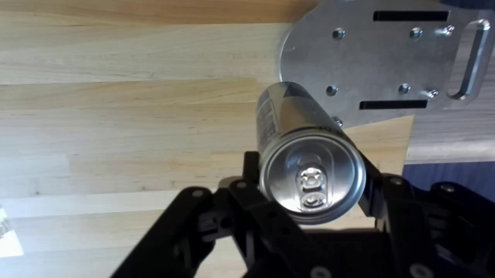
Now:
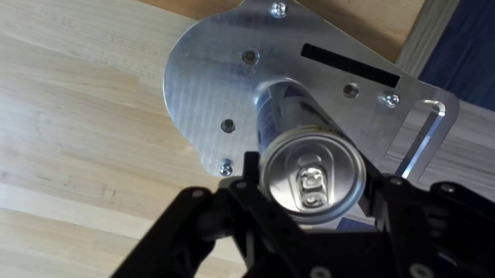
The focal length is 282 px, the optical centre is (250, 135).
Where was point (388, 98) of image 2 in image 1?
[445, 29]
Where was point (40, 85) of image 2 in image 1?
[189, 107]
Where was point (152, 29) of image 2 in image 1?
[259, 40]
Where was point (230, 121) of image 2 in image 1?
[330, 87]
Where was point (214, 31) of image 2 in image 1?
[309, 25]
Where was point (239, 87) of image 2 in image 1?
[334, 59]
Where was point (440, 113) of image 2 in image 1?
[485, 28]
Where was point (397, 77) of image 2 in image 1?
[447, 12]
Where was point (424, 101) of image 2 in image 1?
[471, 23]
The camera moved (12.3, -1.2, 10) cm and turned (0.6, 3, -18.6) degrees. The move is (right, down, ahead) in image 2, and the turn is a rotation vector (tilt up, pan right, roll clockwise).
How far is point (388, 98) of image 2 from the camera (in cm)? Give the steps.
In image 1: (445, 29)
Lens distortion: small
Without the rotation = (445, 29) rotated by (-0.6, -3, 18.6) degrees = (446, 99)
Disparity in x = 446 - 388 = 58 px
Pixels from centre = 446 - 250 = 196 px
Depth = (focal length × move right - pixels from centre × move ahead) / disparity = (282 × 12.3 - 196 × 10) / 58 = (3468.6 - 1960) / 58 = 1508.6 / 58 = 26.0 cm
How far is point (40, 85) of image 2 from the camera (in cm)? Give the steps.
In image 1: (189, 107)
Lens distortion: small
Without the rotation = (189, 107) rotated by (-0.6, -3, 18.6) degrees = (186, 89)
Disparity in x = 186 - 40 = 146 px
Pixels from centre = 186 - 250 = -64 px
Depth = (focal length × move right - pixels from centre × move ahead) / disparity = (282 × 12.3 - (-64) × 10) / 146 = (3468.6 - (-640)) / 146 = 4108.6 / 146 = 28.1 cm
